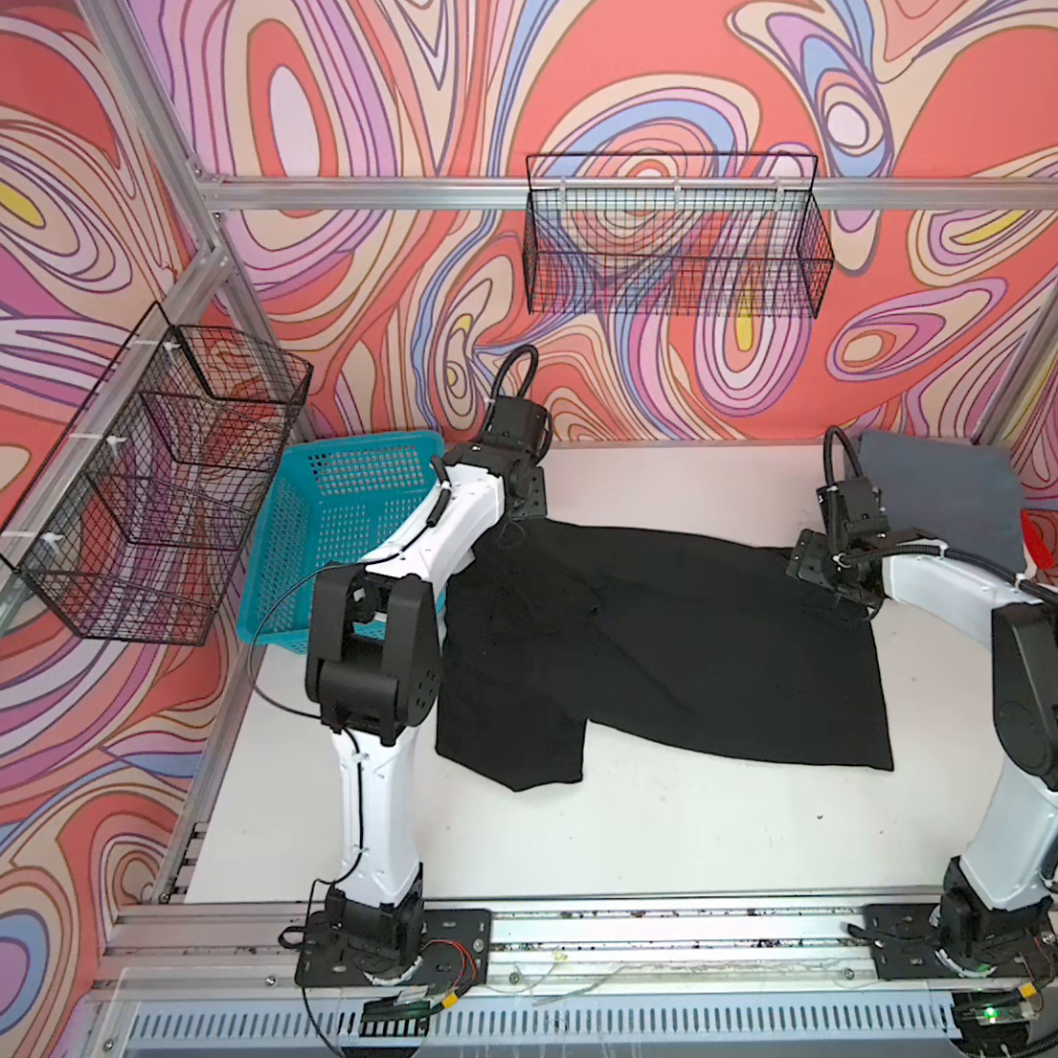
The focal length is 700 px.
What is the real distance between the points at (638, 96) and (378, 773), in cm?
81.4
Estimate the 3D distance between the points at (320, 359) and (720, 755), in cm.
86.1
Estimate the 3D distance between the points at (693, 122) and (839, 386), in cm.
50.3
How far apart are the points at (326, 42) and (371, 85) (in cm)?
6.1
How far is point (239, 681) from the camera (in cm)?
100.1
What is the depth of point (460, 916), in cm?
75.9
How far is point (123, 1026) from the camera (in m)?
0.70
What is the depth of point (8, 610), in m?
0.61
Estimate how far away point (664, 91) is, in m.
0.86
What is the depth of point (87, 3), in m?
0.75
